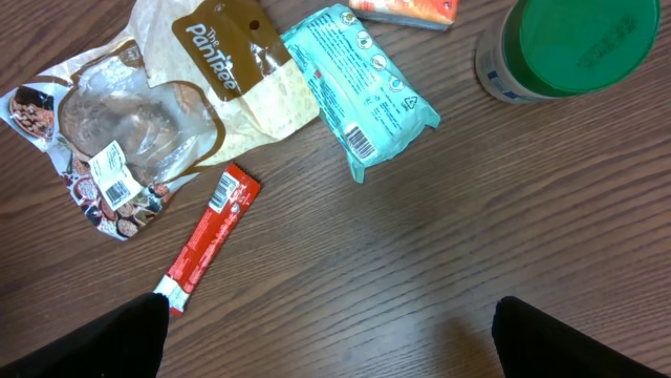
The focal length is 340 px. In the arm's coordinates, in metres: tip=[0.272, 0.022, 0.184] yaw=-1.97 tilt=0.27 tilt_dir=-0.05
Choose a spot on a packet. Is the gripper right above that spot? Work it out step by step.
Packet: at (375, 113)
Spot straight below the gripper: (356, 189)
Gap right in the image ≈ 0.014 m
Gap up in the image ≈ 0.060 m
Image right, in the arm's axes = (cos(yaw), sin(yaw)) = (cos(-1.97), sin(-1.97)) = (-0.389, -0.921)
Image up, in the arm's axes = (-sin(yaw), cos(yaw)) = (0.921, -0.389)
Move = gap right × image right + gap up × image up = 0.014 × (-0.389, -0.921) + 0.060 × (0.921, -0.389) = (0.050, -0.036) m
New position = tip + move = (0.272, 0.022) + (0.050, -0.036) = (0.322, -0.014) m
Length of the move = √(0.050² + (-0.036)²) = 0.062 m
Lined up (within 0.02 m)? 0.062 ≥ 0.02, so no
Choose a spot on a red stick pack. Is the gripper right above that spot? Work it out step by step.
Red stick pack: at (236, 193)
Spot straight below the gripper: (356, 189)
Gap right in the image ≈ -0.101 m
Gap up in the image ≈ -0.005 m
Image right, in the arm's axes = (cos(yaw), sin(yaw)) = (cos(-1.97), sin(-1.97)) = (-0.389, -0.921)
Image up, in the arm's axes = (-sin(yaw), cos(yaw)) = (0.921, -0.389)
Move = gap right × image right + gap up × image up = -0.101 × (-0.389, -0.921) + (-0.005) × (0.921, -0.389) = (0.035, 0.095) m
New position = tip + move = (0.272, 0.022) + (0.035, 0.095) = (0.307, 0.117) m
Length of the move = √(0.035² + 0.095²) = 0.101 m
Lined up (within 0.02 m)? 0.101 ≥ 0.02, so no
